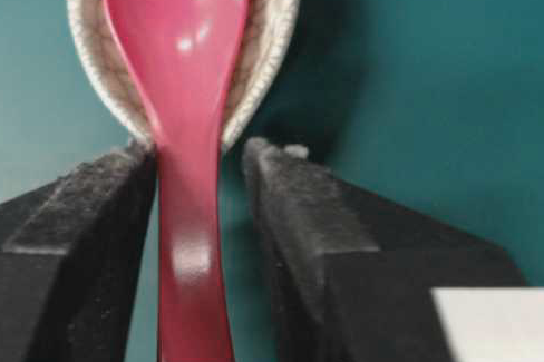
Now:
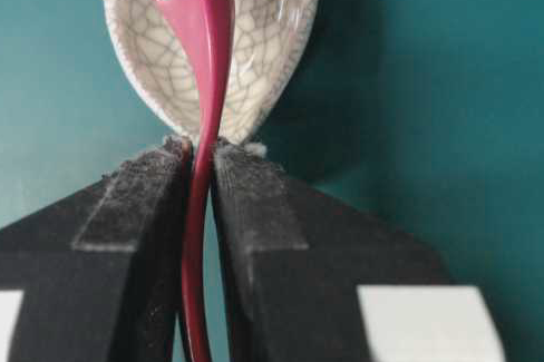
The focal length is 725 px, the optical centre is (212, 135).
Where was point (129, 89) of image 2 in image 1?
[94, 96]
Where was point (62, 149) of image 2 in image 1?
[21, 161]
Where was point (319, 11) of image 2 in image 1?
[301, 14]
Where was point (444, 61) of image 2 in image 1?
[432, 69]
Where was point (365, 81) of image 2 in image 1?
[348, 90]
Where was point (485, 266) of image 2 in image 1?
hidden
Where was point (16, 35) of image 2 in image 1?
out of view
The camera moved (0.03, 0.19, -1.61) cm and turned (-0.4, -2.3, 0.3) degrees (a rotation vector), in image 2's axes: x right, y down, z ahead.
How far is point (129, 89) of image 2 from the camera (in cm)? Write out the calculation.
In image 1: (94, 96)
Lens distortion: small
With the camera's turn undone = (94, 96) rotated by (0.4, 2.3, -0.3) degrees = (123, 92)
Parallax in x = 123 - 129 = -6 px, too small to triangulate
Depth by eye: about 22.7 cm
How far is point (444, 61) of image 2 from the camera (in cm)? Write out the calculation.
In image 1: (432, 69)
Lens distortion: small
With the camera's turn undone = (432, 69) rotated by (0.4, 2.3, -0.3) degrees = (464, 62)
Parallax in x = 464 - 444 = 20 px
Pixels from centre = 464 - 212 = 252 px
Depth = (focal length * move right - pixels from centre * move ahead) / parallax = (725 * 0.03 - 252 * (-1.61)) / 20 = (21.75 - (-405.72)) / 20 = 427.47 / 20 = 21.4 cm
